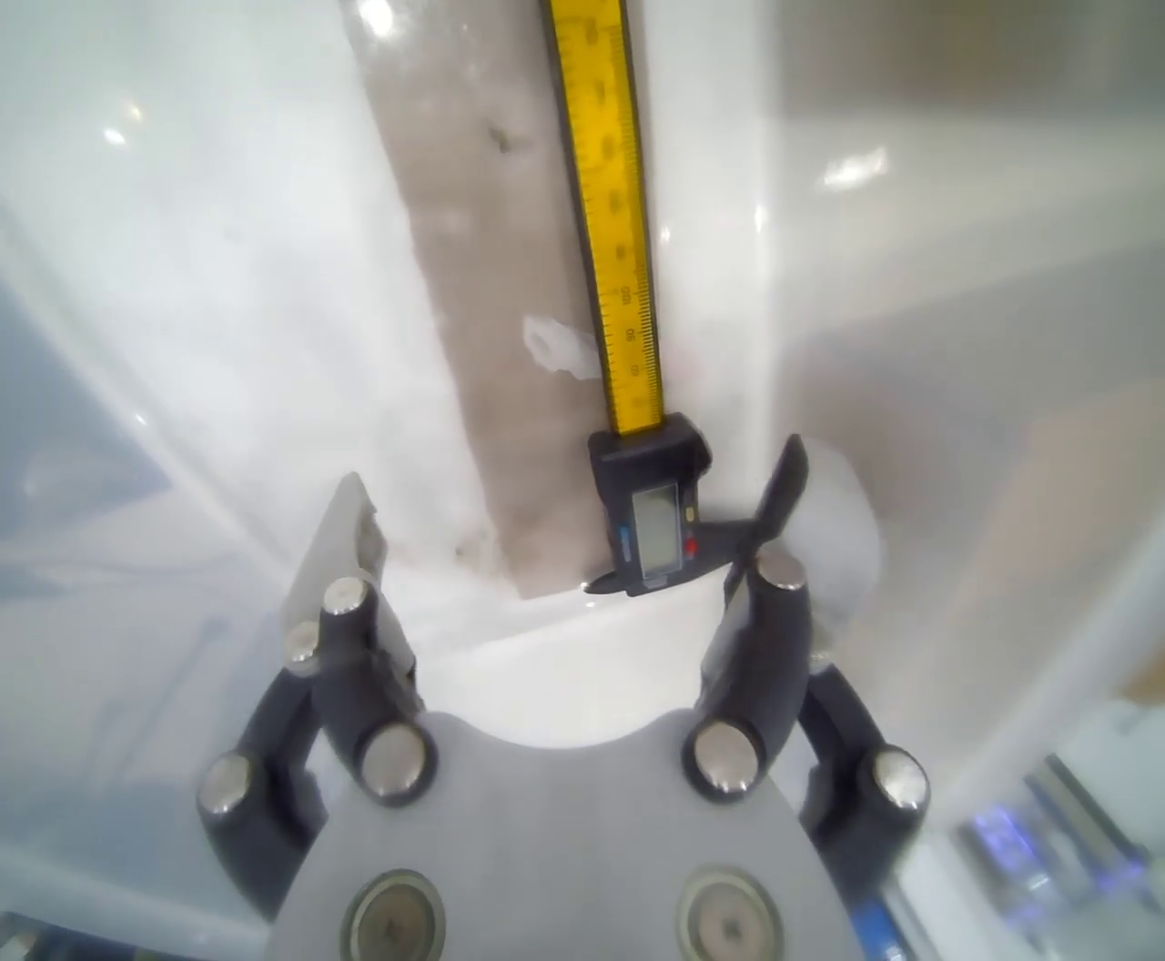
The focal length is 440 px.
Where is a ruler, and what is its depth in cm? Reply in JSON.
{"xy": [588, 31], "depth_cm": 7.7}
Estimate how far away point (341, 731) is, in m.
0.06
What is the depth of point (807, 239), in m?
0.11
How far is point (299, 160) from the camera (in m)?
0.09
